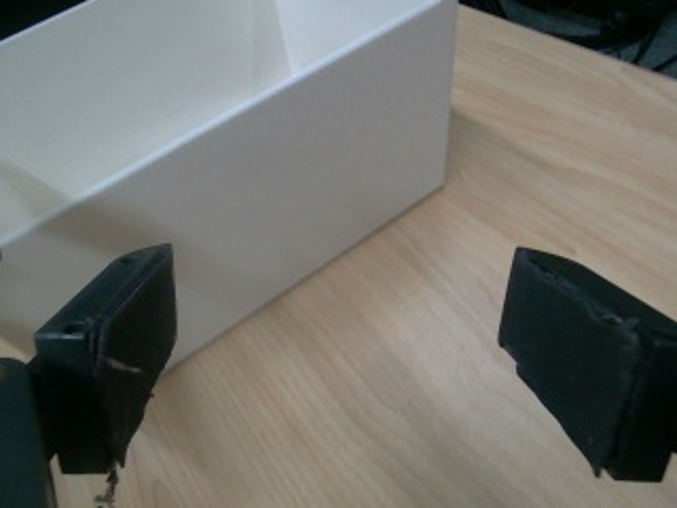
Between the surface at (589, 64) and the surface at (185, 246), the one more in the foreground is the surface at (185, 246).
The depth of the surface at (367, 324) is 0.29m.
The camera depth at the surface at (314, 56) is 0.40m.
In this image, the depth of the surface at (64, 197) is roughly 0.38m.
The range from the camera to the surface at (94, 259) is 0.20m.
In this image, the depth of the surface at (350, 255) is roughly 0.32m.
